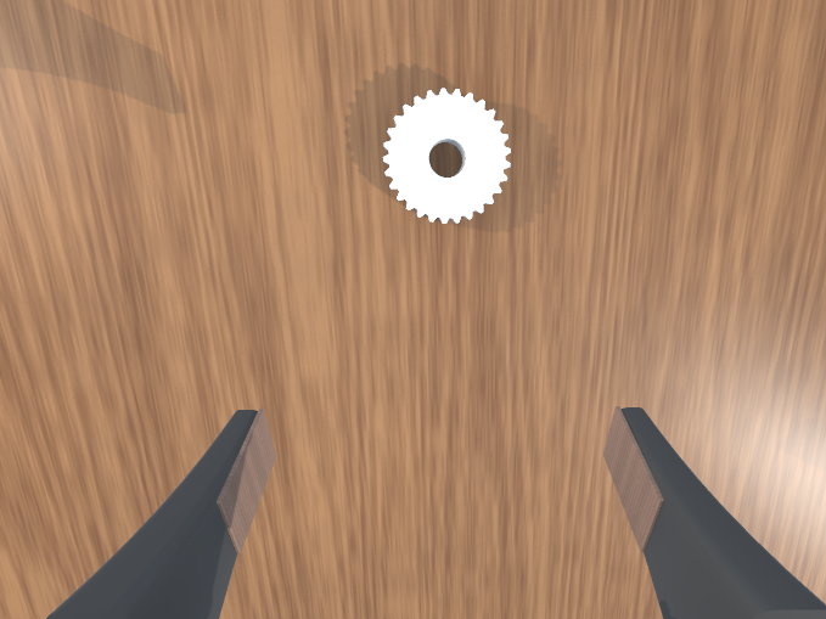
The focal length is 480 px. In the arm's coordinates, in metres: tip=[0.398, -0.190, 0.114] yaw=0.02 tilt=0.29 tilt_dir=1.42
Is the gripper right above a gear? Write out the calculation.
Gear: pixel (450, 128)
Going straight down, the gripper lands at: (426, 315)
Error right in the picture ≈ 0.010 m
Error up in the picture ≈ 0.076 m
Picture right, in the arm's axes = (cos(yaw), sin(yaw)) = (cos(0.02), sin(0.02)) = (1.000, 0.020)
Picture up, in the arm's axes = (-sin(yaw), cos(yaw)) = (-0.020, 1.000)
Move = error right × picture right + error up × picture up = 0.010 × (1.000, 0.020) + 0.076 × (-0.020, 1.000) = (0.008, 0.076) m
New position = tip + move = (0.398, -0.190) + (0.008, 0.076) = (0.406, -0.114) m
Distance to move = √(0.008² + 0.076²) = 0.076 m
Lined up (within 0.02 m)? 0.076 ≥ 0.02, so no
